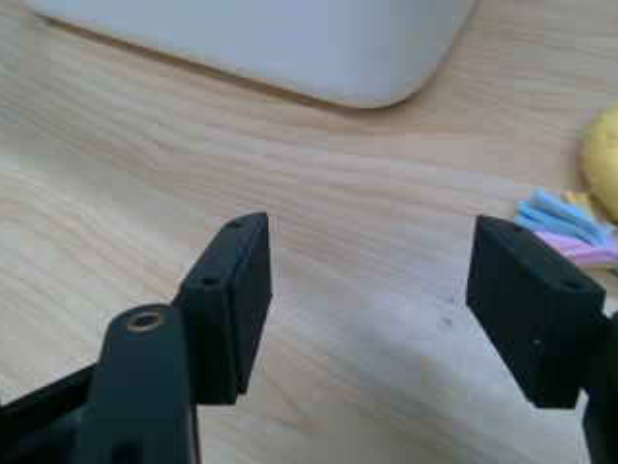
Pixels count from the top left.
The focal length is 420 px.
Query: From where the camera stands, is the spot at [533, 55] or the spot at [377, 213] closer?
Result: the spot at [377, 213]
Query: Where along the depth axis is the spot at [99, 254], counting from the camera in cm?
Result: 16.1 centimeters
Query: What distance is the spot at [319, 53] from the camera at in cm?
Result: 15.8 centimeters
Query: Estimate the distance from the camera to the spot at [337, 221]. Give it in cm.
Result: 15.7 centimeters
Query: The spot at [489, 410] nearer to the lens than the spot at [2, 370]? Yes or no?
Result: yes
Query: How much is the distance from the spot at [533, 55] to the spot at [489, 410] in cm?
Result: 16.6 centimeters
